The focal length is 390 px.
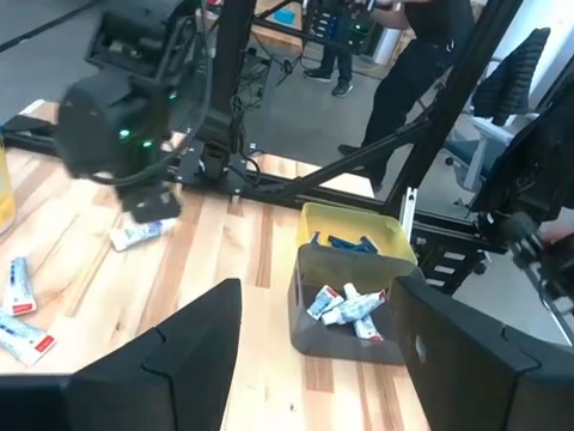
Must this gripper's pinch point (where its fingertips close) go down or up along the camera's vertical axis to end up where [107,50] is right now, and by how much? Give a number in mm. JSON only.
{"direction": "up", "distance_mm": 174}

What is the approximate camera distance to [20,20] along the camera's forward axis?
11.118 ft

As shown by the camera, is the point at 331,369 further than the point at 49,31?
No

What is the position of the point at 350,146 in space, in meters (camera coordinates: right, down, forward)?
(0.494, -0.529, 2.999)

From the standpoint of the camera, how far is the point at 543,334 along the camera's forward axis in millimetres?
1978

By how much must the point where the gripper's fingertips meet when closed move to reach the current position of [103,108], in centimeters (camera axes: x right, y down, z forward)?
(-16.3, -11.0, 21.4)

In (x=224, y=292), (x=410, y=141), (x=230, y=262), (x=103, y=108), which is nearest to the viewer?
(x=224, y=292)

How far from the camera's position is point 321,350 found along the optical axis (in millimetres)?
513

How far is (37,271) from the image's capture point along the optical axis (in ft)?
1.670

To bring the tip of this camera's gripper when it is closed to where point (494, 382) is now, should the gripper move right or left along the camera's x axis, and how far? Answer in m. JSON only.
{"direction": "right", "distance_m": 0.024}

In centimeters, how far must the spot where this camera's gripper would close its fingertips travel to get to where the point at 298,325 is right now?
41.4

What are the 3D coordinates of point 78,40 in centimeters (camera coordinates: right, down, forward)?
(-182.9, -153.6, 337.6)

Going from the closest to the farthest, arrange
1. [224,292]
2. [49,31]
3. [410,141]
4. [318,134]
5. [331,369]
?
1. [224,292]
2. [331,369]
3. [410,141]
4. [318,134]
5. [49,31]

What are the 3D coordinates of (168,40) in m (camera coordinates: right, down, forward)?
(-0.109, -0.161, 0.356)

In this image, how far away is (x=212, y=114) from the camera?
65.9 centimetres

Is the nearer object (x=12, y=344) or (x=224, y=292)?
(x=224, y=292)

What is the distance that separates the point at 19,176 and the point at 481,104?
309.0 centimetres

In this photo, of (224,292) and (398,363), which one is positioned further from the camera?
(398,363)

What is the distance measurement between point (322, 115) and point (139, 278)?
2.976 m

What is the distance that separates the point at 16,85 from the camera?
253.8 centimetres

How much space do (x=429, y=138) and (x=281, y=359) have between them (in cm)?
44.1

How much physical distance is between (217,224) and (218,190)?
86 mm

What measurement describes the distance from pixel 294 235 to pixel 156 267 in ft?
0.830

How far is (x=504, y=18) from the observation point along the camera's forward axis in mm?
546

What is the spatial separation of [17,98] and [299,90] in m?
2.231

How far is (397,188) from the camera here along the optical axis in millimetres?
745

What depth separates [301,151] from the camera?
2.719 m
